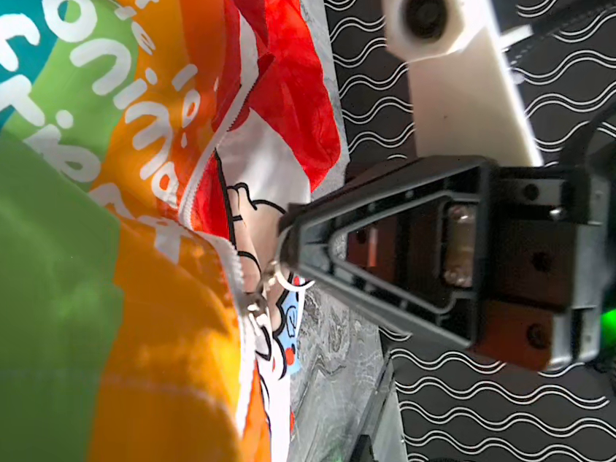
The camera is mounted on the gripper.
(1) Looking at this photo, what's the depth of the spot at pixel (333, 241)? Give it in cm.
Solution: 16.3 centimetres
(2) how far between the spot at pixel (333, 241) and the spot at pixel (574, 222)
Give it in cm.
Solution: 8.3 centimetres
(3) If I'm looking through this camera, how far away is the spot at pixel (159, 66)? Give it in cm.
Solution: 21.5 centimetres
